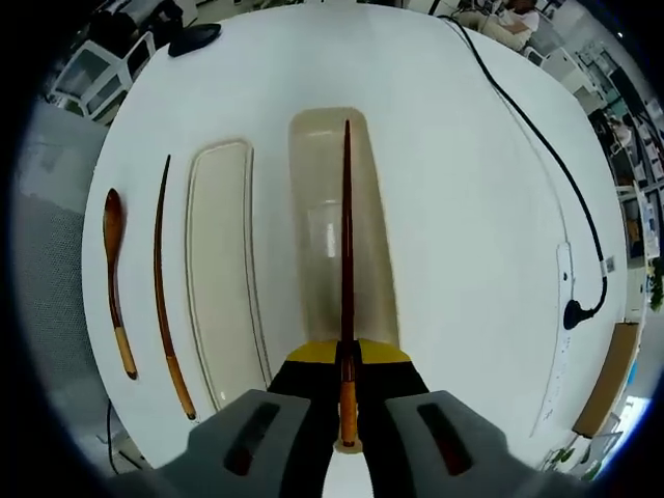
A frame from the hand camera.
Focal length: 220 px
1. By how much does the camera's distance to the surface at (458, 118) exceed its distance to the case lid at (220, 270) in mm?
~36 mm
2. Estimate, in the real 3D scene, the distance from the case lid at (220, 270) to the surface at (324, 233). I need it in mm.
~77 mm
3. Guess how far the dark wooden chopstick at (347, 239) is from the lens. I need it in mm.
~140 mm
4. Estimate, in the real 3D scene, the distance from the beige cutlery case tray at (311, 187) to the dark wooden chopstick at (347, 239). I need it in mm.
~43 mm
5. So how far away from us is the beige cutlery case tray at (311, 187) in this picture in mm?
~145 mm
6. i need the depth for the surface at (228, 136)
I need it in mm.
~149 mm
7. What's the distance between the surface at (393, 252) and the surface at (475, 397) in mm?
~157 mm
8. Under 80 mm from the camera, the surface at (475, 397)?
no
